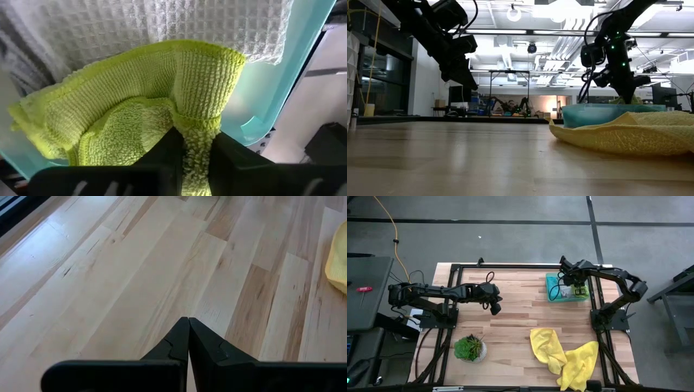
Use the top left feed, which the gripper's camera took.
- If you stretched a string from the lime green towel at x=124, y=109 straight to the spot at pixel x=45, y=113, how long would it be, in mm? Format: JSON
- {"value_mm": 42}
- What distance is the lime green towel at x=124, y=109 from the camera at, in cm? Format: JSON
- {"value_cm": 10.4}
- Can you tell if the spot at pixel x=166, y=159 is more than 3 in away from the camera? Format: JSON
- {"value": false}
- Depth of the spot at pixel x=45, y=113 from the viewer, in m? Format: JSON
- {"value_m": 0.094}
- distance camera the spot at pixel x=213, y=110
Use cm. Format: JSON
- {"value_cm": 8.3}
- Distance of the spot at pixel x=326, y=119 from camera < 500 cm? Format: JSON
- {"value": true}
